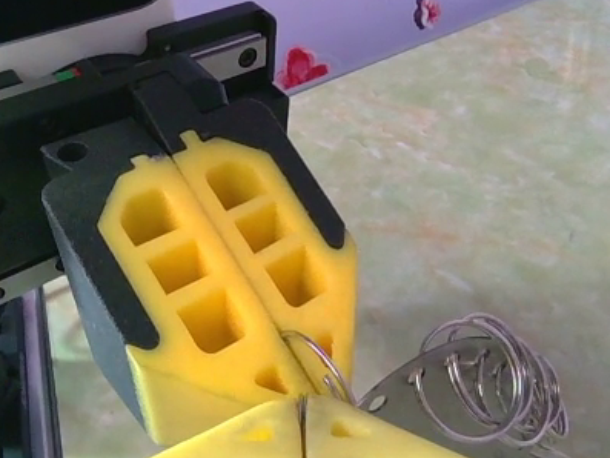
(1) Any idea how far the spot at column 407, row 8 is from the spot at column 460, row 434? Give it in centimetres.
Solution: distance from the spot at column 407, row 8 to the spot at column 460, row 434 is roughly 55.1 cm
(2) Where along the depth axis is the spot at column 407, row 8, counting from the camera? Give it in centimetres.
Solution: In this image, the depth of the spot at column 407, row 8 is roughly 71.7 cm.
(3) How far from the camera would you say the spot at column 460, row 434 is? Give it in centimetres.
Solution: Measured from the camera, the spot at column 460, row 434 is 31.5 cm away.
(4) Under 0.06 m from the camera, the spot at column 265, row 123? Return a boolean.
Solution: false
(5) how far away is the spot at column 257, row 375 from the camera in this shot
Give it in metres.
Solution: The distance from the camera to the spot at column 257, row 375 is 0.108 m.
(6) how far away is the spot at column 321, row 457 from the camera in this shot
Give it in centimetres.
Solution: Relative to the camera, the spot at column 321, row 457 sits at a depth of 7.4 cm.
